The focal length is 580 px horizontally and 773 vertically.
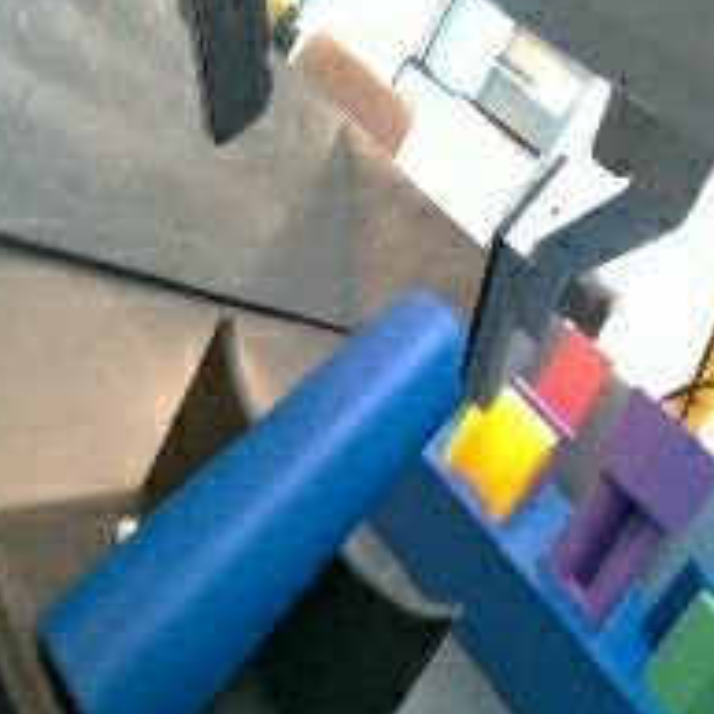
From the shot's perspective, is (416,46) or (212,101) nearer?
(212,101)

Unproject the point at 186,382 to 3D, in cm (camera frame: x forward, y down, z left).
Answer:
(34.2, 1.2, 10.2)

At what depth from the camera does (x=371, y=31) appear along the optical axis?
3.02 metres

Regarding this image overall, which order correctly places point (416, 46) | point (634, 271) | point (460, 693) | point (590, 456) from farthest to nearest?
1. point (416, 46)
2. point (634, 271)
3. point (590, 456)
4. point (460, 693)

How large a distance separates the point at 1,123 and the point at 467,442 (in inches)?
12.32

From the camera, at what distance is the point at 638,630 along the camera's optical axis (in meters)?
0.40

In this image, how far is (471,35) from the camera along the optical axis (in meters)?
2.79

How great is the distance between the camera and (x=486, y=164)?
2.17m

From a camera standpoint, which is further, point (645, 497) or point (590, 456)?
point (590, 456)

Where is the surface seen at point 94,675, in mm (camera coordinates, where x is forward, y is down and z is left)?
(125, 53, 58)

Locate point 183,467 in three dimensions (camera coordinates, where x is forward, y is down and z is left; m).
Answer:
(0.230, 0.034, 0.070)

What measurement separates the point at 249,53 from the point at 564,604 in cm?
29.2

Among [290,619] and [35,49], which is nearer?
[290,619]

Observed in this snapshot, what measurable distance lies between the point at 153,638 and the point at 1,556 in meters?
0.07

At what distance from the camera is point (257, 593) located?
0.499 ft

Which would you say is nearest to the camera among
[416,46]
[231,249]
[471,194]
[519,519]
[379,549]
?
[379,549]

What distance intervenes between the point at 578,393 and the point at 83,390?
37.7cm

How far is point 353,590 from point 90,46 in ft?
1.06

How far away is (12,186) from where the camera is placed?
308 millimetres

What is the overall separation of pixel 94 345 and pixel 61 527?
4.74 inches

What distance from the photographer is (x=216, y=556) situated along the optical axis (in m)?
0.15

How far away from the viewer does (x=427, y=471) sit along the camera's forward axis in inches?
14.15

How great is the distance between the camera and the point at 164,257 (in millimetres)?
410
